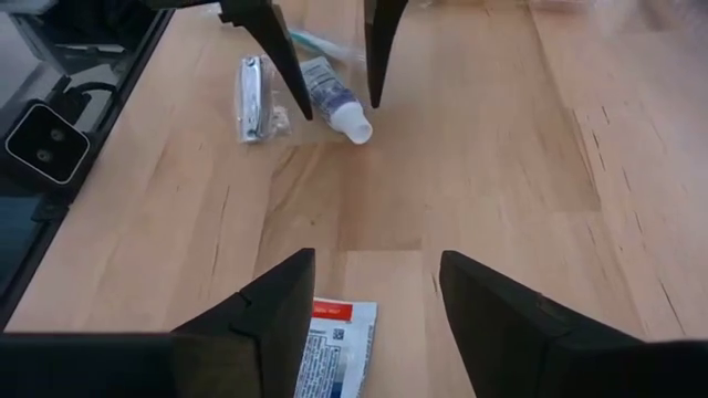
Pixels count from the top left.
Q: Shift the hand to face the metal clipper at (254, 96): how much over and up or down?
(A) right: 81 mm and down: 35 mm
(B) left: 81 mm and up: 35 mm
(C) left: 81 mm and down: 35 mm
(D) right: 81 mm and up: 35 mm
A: (B) left: 81 mm and up: 35 mm
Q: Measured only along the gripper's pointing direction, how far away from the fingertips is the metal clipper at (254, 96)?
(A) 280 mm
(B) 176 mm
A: (B) 176 mm
